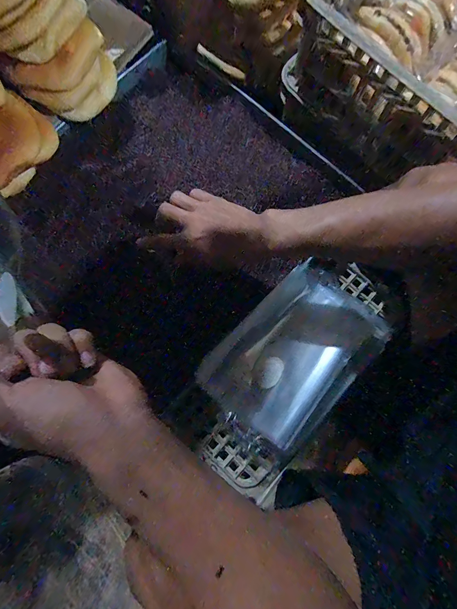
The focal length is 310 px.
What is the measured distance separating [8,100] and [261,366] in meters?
0.52

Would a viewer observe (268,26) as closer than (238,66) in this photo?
Yes

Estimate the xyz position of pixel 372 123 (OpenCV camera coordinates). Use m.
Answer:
(0.213, -0.267, 0.464)

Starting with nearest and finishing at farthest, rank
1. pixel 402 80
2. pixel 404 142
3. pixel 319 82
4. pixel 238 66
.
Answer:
pixel 402 80, pixel 404 142, pixel 319 82, pixel 238 66

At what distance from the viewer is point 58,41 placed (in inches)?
16.12

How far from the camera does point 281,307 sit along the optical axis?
1.441ft

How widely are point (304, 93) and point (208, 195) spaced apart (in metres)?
0.31

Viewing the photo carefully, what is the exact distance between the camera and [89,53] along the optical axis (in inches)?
17.42

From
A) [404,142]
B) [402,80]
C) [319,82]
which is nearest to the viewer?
[402,80]

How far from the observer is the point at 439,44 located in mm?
481

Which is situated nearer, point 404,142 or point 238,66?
point 404,142

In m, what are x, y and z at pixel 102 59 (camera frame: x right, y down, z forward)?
(-0.191, -0.369, 0.460)

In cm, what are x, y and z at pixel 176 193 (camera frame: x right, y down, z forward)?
(-6.6, -13.9, 38.3)

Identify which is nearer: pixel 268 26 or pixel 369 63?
pixel 369 63

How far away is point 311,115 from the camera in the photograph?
1.768 ft

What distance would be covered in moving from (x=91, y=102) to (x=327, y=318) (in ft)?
1.60

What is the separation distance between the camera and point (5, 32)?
15.12 inches

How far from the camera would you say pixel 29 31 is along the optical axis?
39.2cm

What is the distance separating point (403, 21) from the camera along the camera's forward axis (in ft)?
1.55

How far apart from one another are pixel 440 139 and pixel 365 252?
193 millimetres

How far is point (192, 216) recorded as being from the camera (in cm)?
37.0

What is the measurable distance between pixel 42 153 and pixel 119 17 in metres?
0.27

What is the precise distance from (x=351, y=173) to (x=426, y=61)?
0.579 ft
